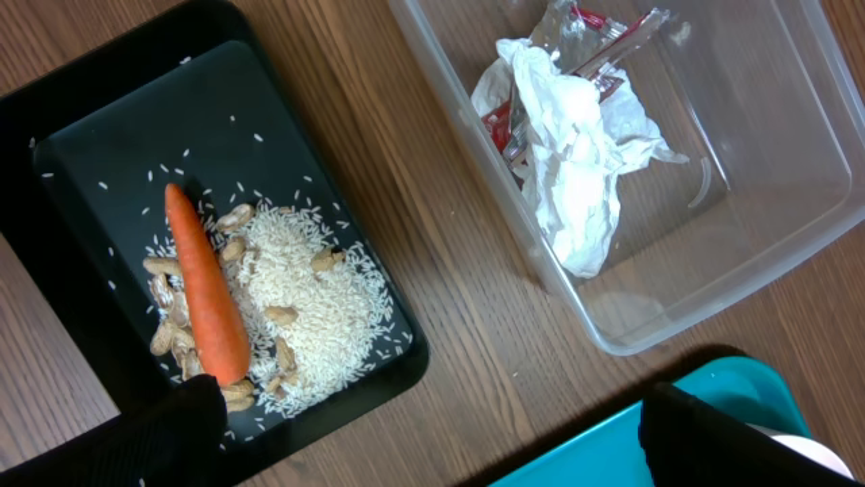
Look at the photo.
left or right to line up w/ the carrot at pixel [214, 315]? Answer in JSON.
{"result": "left"}
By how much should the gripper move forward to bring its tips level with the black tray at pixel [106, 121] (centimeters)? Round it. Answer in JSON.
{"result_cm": 23}
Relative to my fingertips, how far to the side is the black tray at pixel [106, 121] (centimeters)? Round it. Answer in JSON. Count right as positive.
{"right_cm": -22}
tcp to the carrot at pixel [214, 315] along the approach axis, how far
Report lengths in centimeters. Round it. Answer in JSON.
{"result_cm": 16}
